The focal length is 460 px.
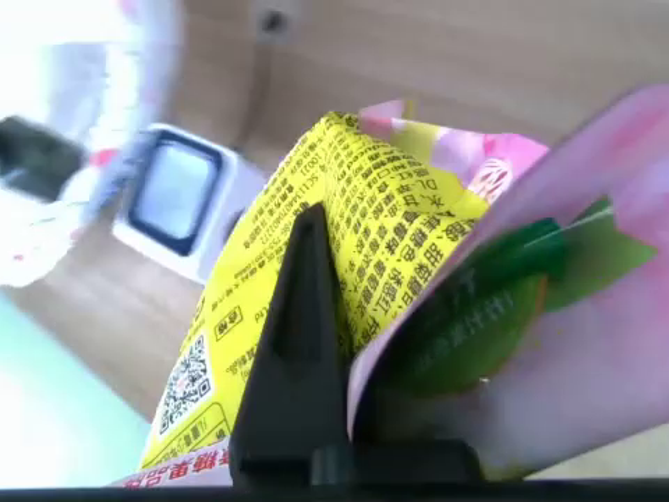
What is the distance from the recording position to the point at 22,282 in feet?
1.45

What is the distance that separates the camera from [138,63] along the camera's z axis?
0.37 metres

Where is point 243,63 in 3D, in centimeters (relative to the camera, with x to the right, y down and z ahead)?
(-9.1, -18.6, 44.5)

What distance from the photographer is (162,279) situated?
0.41 meters

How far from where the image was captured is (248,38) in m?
0.45

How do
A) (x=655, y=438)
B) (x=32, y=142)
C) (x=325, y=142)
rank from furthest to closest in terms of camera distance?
(x=32, y=142), (x=655, y=438), (x=325, y=142)

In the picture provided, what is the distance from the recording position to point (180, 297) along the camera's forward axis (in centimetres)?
40.6

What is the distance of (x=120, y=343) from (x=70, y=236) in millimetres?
112

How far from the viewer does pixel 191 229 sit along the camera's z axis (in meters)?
0.35

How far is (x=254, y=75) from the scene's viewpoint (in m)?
0.44

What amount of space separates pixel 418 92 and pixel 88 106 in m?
0.37

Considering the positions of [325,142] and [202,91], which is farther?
[202,91]

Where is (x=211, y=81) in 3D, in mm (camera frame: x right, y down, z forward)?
(-125, -172, 454)

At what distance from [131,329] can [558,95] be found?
0.41 metres

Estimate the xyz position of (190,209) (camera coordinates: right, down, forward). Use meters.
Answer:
(-0.113, -0.032, 0.350)

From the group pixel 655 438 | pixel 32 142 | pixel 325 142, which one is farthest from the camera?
pixel 32 142

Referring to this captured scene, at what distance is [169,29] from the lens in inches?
16.47

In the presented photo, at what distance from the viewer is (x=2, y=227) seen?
0.45 m

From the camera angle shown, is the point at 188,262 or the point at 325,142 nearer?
the point at 325,142

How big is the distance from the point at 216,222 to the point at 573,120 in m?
0.28

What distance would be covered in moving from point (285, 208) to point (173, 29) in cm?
37.2

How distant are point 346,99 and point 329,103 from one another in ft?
0.05

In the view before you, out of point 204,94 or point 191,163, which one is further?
point 204,94
